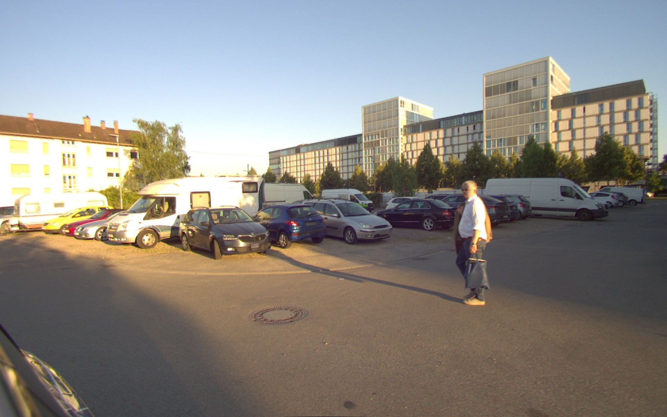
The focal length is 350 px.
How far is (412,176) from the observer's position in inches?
1769

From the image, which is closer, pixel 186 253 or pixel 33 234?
pixel 186 253

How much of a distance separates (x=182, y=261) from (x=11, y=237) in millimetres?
16886

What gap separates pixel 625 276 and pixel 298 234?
26.6 ft

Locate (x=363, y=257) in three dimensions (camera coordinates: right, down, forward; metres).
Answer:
(0.98, 1.37, 9.72)

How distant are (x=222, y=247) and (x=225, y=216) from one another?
1.29 meters

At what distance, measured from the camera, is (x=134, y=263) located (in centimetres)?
951

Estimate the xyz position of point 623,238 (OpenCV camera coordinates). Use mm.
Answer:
(10128, 1028, 11888)

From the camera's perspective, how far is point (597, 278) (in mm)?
6375

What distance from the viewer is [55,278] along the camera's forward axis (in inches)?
297

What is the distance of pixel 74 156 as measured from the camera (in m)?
46.6

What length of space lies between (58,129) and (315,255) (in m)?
52.3

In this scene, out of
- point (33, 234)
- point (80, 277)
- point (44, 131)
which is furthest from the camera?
point (44, 131)

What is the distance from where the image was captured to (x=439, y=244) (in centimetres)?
1174

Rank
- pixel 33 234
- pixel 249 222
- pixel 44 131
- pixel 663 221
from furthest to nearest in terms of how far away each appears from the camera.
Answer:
pixel 44 131
pixel 33 234
pixel 663 221
pixel 249 222

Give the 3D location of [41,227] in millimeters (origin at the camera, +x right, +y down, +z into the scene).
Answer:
(-15911, 1080, 19195)

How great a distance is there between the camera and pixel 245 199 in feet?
52.0

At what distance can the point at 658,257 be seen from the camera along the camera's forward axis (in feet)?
26.3

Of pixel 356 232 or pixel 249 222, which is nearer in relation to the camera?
pixel 249 222

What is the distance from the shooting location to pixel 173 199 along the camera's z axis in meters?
15.4

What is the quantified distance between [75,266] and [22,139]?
45.1 m

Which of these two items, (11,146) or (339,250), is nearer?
(339,250)

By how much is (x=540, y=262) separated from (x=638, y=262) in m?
1.88
